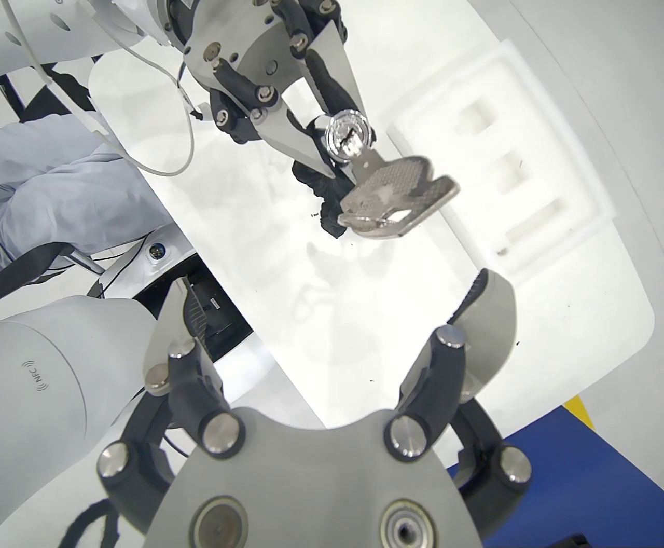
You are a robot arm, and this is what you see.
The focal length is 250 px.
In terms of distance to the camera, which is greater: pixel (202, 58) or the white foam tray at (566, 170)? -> The white foam tray at (566, 170).
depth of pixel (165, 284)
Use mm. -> 779 mm.
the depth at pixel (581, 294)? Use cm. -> 38.6 cm.
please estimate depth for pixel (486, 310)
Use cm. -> 8.5 cm.
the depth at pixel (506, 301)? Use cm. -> 8.5 cm.
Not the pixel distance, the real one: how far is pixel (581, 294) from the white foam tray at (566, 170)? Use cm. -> 21.2 cm.
